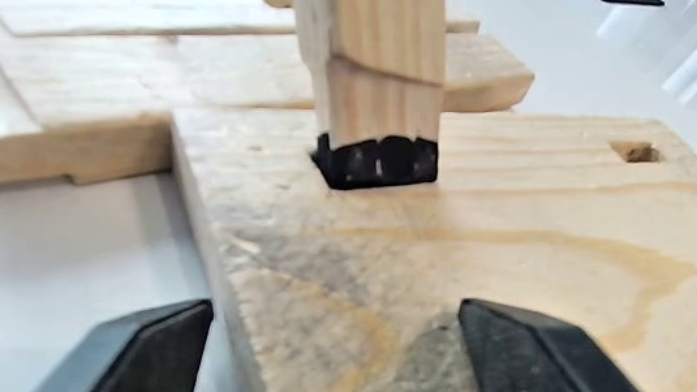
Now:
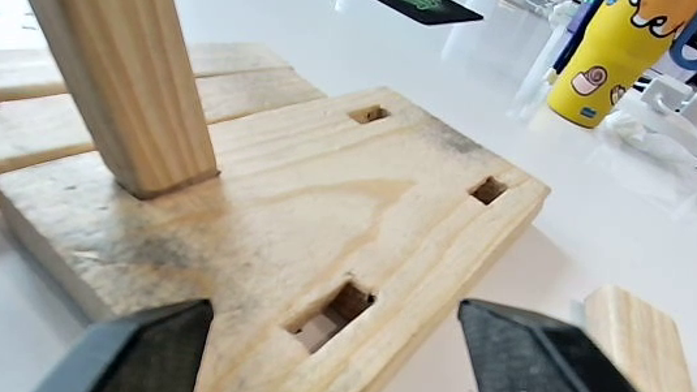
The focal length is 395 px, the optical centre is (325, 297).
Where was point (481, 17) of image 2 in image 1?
[662, 3]
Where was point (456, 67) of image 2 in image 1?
[647, 57]
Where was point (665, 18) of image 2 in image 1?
out of view
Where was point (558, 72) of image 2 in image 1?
out of view
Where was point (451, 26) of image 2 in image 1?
[633, 8]
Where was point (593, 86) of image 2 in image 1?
out of view
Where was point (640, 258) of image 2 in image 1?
out of view
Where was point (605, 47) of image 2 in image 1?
out of view
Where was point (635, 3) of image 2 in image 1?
out of view
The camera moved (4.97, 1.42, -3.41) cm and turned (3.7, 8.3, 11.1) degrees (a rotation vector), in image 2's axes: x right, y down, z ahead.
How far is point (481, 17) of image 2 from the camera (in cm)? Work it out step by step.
In image 1: (662, 3)
Lens distortion: too large to triangulate
Depth ≈ 70.8 cm
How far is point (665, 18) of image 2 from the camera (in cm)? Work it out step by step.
In image 1: out of view, so can't triangulate
Depth ≈ 36.0 cm
